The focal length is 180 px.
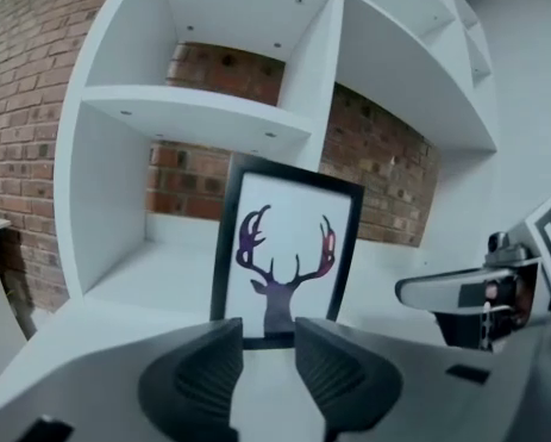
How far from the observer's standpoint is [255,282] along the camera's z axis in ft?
0.57

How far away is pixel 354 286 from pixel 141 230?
49.5cm

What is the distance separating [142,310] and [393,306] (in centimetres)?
44.1

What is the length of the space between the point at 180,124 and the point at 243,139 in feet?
0.31

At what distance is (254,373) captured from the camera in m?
0.14

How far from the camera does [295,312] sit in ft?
0.62

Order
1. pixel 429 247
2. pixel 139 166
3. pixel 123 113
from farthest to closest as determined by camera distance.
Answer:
pixel 429 247, pixel 139 166, pixel 123 113

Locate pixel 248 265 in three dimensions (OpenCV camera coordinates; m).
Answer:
(-0.027, 0.043, 0.171)

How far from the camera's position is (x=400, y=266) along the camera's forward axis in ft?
1.97

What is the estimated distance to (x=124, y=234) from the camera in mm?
261

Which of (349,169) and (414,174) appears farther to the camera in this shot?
(414,174)

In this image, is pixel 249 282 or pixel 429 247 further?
pixel 429 247

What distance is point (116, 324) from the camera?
0.475 feet

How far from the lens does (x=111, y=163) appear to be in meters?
0.20

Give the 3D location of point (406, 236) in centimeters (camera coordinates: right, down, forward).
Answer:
(60.1, 6.5, 72.3)

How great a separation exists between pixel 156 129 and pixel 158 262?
9.08 inches

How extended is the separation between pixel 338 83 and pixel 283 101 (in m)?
0.30

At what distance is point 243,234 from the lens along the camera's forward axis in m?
0.17

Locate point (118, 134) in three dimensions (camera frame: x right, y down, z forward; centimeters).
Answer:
(-22.4, -12.9, 19.4)

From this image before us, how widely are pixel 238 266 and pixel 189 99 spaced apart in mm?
167

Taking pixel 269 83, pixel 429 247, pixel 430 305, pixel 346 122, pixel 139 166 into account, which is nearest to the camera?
pixel 430 305

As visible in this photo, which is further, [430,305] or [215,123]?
[215,123]

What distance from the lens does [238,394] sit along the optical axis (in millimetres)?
119
